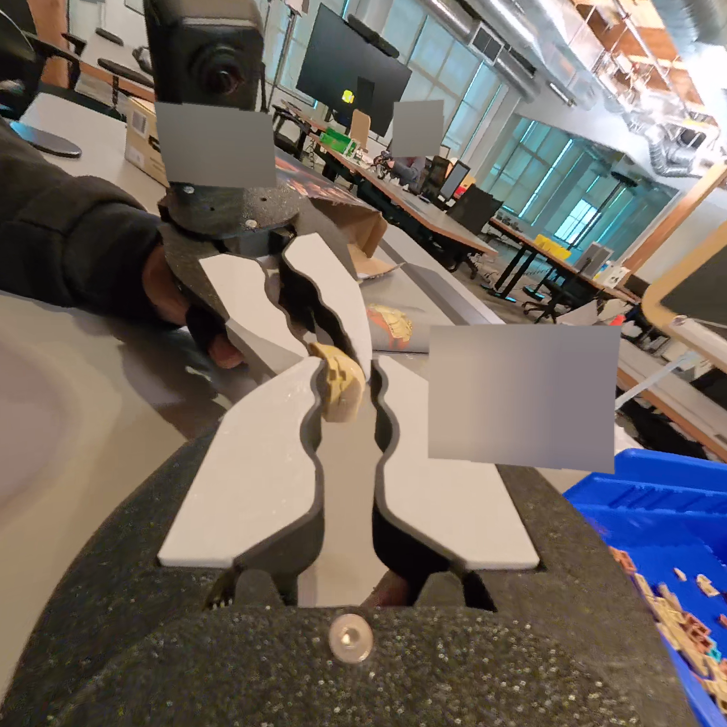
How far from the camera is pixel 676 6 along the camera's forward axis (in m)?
3.016

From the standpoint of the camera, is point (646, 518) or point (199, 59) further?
point (646, 518)

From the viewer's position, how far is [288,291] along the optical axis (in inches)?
8.71

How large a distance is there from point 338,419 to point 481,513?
0.288 feet

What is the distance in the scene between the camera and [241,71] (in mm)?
166

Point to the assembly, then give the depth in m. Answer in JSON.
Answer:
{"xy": [342, 390], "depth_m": 0.146}

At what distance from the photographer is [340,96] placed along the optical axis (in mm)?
5249

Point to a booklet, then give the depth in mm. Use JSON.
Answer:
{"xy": [394, 329], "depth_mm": 389}

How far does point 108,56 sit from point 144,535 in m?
2.493

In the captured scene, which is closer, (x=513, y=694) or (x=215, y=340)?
(x=513, y=694)

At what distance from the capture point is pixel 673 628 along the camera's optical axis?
25.6cm

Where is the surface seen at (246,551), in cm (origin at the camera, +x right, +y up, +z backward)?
(-2.1, -3.3, -6.1)

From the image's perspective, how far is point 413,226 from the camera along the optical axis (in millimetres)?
2719

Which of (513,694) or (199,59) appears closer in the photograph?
(513,694)

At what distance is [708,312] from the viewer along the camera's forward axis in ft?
1.543

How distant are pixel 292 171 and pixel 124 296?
41.8 centimetres

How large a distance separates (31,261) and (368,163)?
381.6 centimetres

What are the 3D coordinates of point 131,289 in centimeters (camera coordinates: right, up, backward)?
(-16.0, 5.0, -24.7)

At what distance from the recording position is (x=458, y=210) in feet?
10.909
